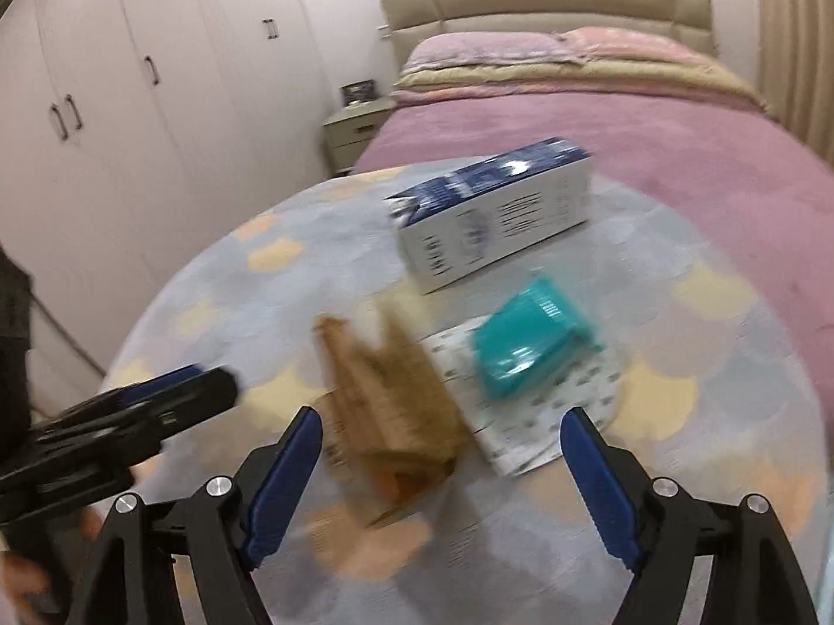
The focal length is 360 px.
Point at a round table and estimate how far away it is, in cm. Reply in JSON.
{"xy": [533, 586], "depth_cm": 11.3}
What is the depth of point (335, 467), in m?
0.165
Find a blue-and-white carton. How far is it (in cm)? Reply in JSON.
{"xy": [492, 217], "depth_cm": 20.0}
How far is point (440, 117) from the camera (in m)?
1.075
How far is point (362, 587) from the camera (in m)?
0.124
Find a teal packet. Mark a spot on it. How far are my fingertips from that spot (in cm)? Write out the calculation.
Where the fingertips would meet: pixel (448, 421), depth ≈ 12.9 cm
Teal packet: pixel (527, 340), depth ≈ 15.1 cm
Forward = object depth − fingertip depth = 15.1 − 12.9 = 2.2 cm
Right of the fingertips ≈ 3.4 cm
Down from the fingertips ≈ -2.9 cm
Straight-line distance = √(forward² + right² + down²) = √(2.2² + 3.4² + (-2.9)²) = 5.0 cm
